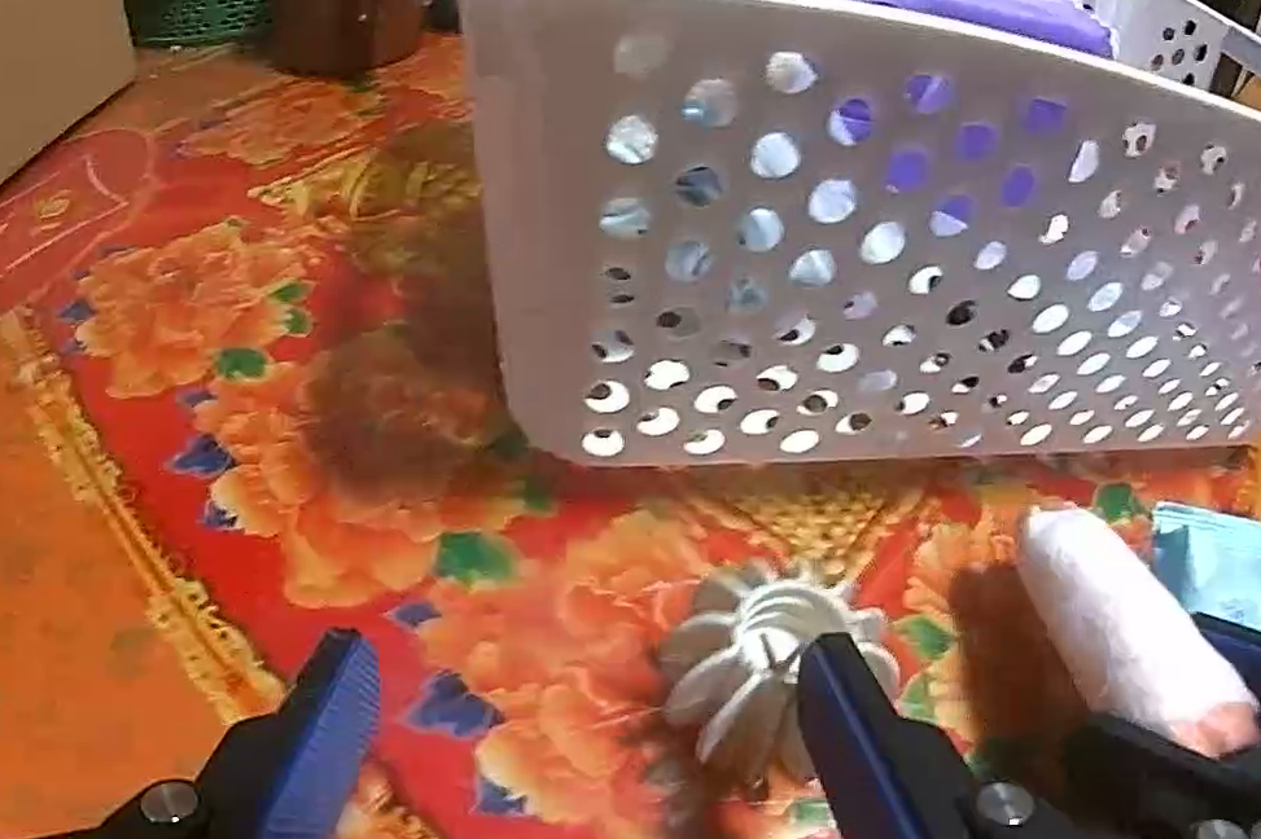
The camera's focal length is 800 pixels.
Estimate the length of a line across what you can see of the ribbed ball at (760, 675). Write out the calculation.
Real size ≈ 4.0 cm
Opposite edges: (693, 741), (843, 595)
Size in the image = √((843 − 693)² + (741 − 595)²) = 209 px
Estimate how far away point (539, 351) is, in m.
0.164
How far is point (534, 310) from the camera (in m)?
0.154
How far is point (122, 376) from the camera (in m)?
0.220
